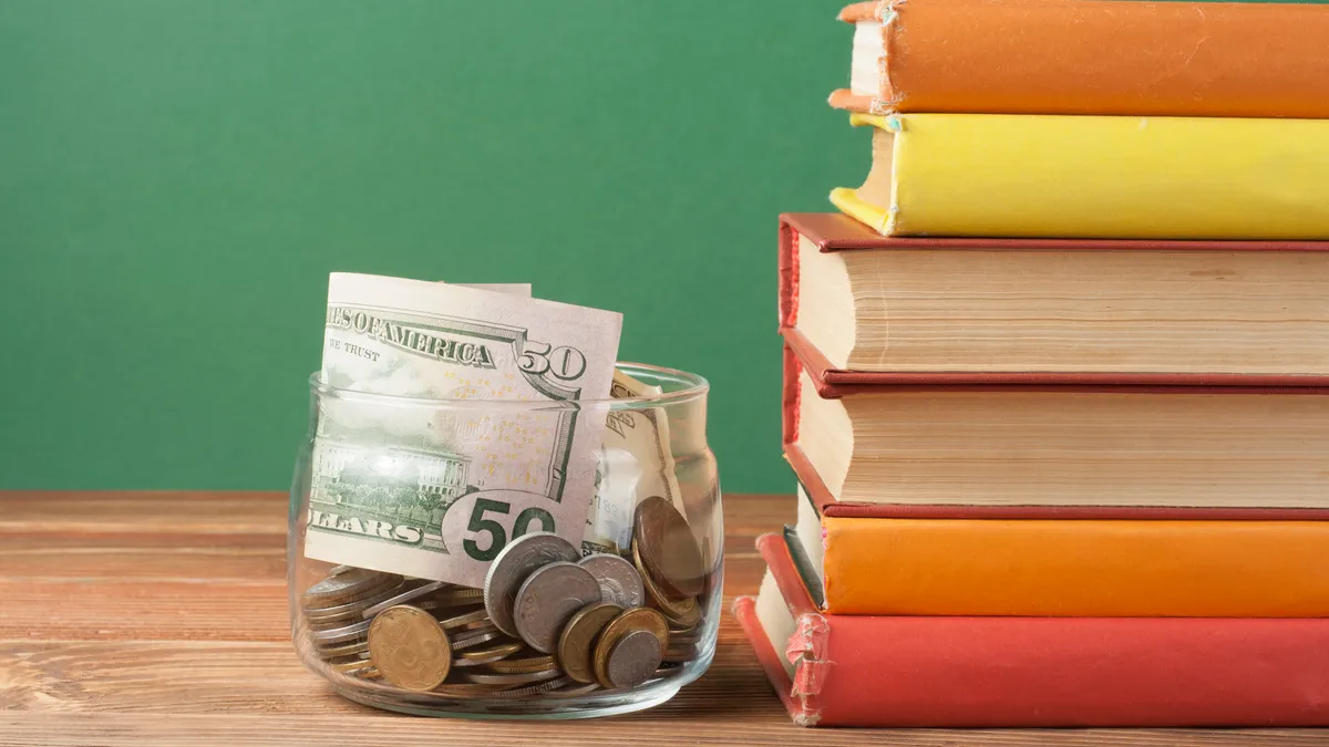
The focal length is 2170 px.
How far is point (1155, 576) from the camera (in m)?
0.52
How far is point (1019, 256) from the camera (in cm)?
51.5
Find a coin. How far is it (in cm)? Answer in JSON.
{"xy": [519, 570], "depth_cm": 49.4}
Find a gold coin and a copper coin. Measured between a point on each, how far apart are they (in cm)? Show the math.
Gold coin: pixel (410, 647), depth ≈ 49.9 cm
Copper coin: pixel (669, 548), depth ≈ 52.0 cm
Gap across the image ≈ 6.3 cm
Depth gap = 52.0 - 49.9 = 2.1 cm
Total distance = √(gap across the image² + depth gap²) = √(6.3² + 2.1²) = 6.6 cm
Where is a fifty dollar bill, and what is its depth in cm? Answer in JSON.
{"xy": [453, 452], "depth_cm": 50.3}
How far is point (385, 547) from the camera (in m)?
0.50
